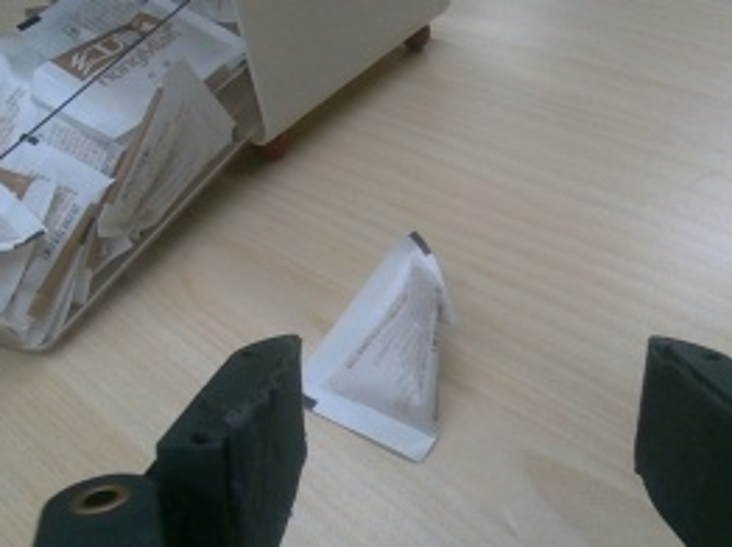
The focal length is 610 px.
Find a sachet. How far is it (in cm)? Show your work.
Position in the image: (389, 347)
Endpoints: (355, 432), (437, 267)
Apparent size = sqrt((437 - 355)**2 + (432 - 267)**2) = 184 px
Actual size ~ 5.8 cm
Distance = focal length * actual size / apparent size = 610 * 5.8 / 184 = 19.2 cm
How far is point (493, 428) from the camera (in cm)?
17.9
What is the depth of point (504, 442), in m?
0.176
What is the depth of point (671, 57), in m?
0.321
